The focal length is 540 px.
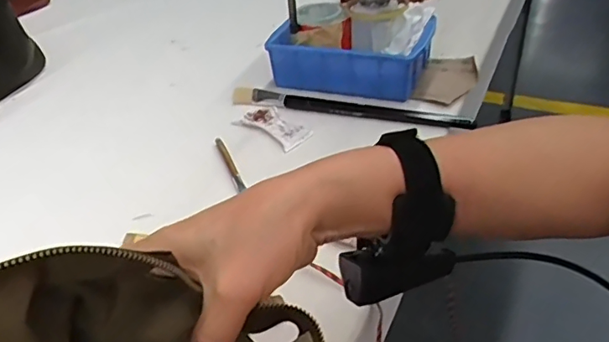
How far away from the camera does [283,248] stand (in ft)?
0.88

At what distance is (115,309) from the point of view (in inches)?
10.50

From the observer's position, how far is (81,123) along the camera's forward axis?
0.72m

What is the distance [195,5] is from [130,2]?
0.553 feet

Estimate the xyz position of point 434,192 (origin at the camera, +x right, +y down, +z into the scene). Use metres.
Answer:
(0.072, 0.012, 0.297)

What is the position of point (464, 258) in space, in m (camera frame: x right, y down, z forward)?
(0.111, 0.061, 0.374)

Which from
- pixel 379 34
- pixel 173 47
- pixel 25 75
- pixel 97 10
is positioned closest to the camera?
pixel 379 34

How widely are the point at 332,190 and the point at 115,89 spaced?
0.58 m

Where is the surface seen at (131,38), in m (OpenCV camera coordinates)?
(-0.292, -0.224, 0.904)

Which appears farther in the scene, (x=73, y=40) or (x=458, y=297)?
(x=73, y=40)

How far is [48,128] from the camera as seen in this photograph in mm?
720

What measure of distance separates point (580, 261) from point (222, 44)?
22.96 inches

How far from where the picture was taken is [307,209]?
0.27 metres

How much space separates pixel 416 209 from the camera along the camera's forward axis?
30.2cm

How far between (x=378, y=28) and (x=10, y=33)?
490 millimetres

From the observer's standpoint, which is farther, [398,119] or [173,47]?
[173,47]

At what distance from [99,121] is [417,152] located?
1.799ft

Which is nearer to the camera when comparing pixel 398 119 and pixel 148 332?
pixel 148 332

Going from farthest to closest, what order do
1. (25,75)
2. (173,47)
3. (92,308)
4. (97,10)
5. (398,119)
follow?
(97,10) → (173,47) → (25,75) → (398,119) → (92,308)

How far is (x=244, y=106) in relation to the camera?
0.68 meters

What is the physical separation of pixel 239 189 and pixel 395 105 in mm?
217

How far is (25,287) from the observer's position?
210 millimetres

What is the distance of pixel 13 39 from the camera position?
0.73m
